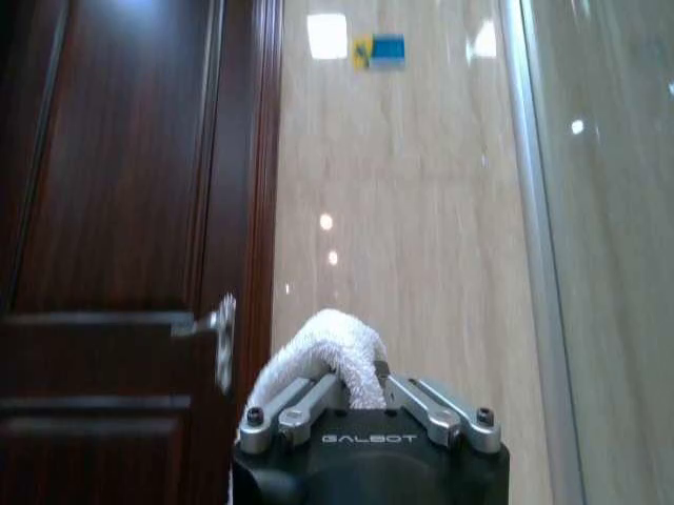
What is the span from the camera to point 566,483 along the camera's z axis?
58.4cm

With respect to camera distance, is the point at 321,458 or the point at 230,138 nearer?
the point at 321,458

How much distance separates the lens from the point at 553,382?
0.624 m

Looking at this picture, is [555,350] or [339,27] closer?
[555,350]

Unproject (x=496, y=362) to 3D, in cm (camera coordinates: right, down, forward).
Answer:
(29.4, 15.3, 64.7)

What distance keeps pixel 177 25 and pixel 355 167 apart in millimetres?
607

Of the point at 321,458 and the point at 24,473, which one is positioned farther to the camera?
the point at 24,473

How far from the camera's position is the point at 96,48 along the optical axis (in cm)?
90.7

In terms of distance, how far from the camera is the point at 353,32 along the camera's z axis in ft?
2.626

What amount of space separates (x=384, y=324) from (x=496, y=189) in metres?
0.322

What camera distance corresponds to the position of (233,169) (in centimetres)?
82.8

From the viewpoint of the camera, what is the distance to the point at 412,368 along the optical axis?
2.109ft

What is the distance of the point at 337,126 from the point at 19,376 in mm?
803

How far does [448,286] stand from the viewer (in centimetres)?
67.6

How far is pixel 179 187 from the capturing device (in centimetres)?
82.1

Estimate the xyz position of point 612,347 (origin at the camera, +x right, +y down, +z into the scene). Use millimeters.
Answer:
(521, 134, 654)

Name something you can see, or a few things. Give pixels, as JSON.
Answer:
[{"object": "towel", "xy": [329, 345]}]

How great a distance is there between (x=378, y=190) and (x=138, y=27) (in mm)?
754
